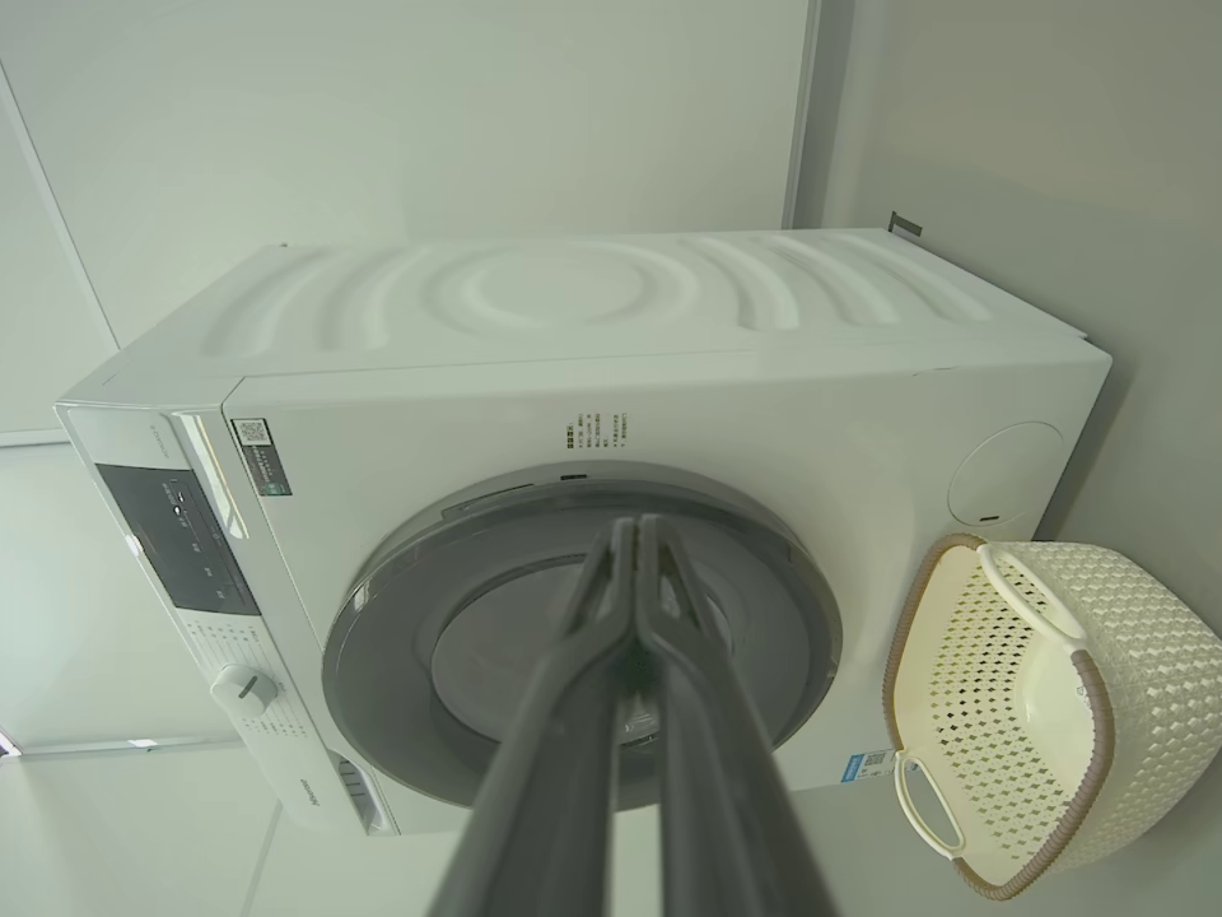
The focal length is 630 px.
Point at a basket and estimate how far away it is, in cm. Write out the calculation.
Position in the image: (1060, 685)
Edge pixels: (909, 820), (1152, 577)
Size in the image = sqrt((1152 - 909)^2 + (820 - 577)^2) = 344 px
Actual size: about 30.5 cm
Depth = focal length * actual size / size in the image = 630 * 30.5 / 344 = 55.9 cm
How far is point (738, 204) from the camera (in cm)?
97.1
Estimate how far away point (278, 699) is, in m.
0.556
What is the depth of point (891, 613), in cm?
61.4
